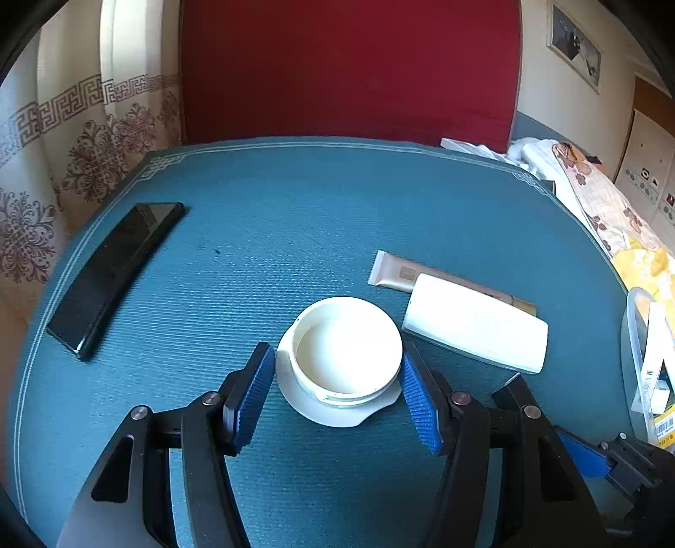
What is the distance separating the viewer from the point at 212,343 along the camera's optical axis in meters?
0.13

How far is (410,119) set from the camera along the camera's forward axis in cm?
98.0

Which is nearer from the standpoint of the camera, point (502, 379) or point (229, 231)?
point (502, 379)

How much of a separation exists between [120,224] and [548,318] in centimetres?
39.9

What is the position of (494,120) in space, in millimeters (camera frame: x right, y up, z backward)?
(906, 916, -1044)

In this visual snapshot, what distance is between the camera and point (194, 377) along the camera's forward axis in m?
0.12

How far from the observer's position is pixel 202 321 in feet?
0.47

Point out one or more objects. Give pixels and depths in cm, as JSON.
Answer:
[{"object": "black phone", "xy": [114, 274], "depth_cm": 14.9}, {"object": "white flat case", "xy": [475, 323], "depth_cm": 13.4}, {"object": "beige tube", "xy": [399, 274], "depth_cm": 17.1}, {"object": "white round jar", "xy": [347, 350], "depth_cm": 11.5}, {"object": "white lid", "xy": [338, 411], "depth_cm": 10.5}, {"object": "teal mat", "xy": [295, 219], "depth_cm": 21.4}]

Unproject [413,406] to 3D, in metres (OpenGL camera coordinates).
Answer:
(0.031, -0.048, -0.090)

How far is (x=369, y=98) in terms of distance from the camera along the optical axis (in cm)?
88.3

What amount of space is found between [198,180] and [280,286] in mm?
201

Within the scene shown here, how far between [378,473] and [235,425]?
7.3cm

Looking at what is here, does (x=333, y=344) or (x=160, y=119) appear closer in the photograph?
(x=333, y=344)

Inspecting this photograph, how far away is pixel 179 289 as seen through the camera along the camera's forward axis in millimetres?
157

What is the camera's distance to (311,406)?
0.347 ft

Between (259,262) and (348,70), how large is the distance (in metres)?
1.04

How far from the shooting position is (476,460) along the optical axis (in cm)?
4.7

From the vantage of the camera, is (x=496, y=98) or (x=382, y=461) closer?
(x=382, y=461)
